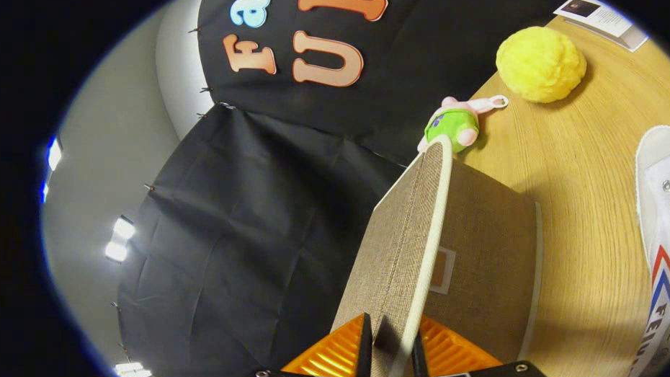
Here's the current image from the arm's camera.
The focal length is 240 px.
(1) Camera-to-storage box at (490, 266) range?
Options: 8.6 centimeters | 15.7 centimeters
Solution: 15.7 centimeters
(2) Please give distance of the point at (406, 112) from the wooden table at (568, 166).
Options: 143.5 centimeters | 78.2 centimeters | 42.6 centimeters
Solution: 78.2 centimeters
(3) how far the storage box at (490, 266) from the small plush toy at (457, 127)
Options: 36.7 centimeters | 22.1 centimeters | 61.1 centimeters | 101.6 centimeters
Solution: 36.7 centimeters
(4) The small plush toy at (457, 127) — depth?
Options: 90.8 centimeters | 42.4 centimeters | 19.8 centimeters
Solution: 42.4 centimeters
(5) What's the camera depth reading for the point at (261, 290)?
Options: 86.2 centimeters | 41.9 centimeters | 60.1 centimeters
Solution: 86.2 centimeters
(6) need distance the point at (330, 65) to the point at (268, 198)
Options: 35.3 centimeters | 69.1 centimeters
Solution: 69.1 centimeters
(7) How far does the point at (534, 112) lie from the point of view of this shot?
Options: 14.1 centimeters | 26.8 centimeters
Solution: 26.8 centimeters
